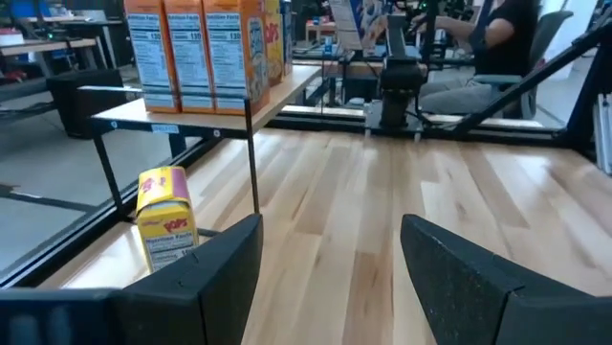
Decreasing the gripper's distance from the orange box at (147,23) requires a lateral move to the left.
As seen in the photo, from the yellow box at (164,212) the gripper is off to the right.
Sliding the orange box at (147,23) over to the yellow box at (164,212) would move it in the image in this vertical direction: down.
